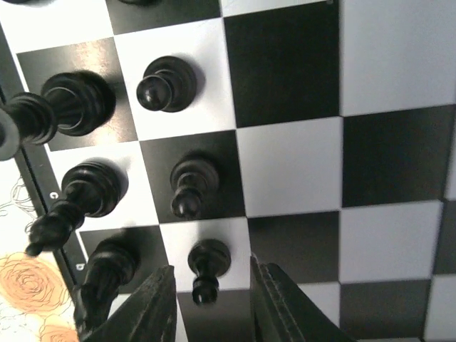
Question: How far does the hand need to go straight ahead to be even with the black pawn at (210, 253)?
Answer: 0.5 inches.

